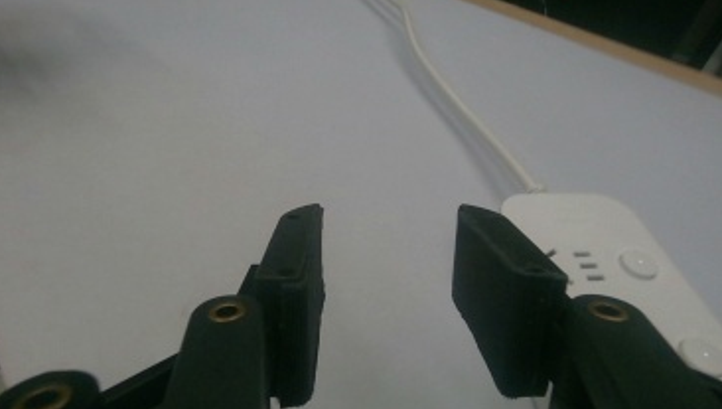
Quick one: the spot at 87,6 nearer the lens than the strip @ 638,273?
No
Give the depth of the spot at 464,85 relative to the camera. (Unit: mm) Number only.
349
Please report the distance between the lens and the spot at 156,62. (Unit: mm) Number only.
342
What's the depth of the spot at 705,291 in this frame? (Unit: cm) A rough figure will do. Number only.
22
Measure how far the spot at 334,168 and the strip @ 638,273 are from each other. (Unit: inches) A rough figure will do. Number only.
6
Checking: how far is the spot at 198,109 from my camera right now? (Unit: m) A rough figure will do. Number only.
0.30
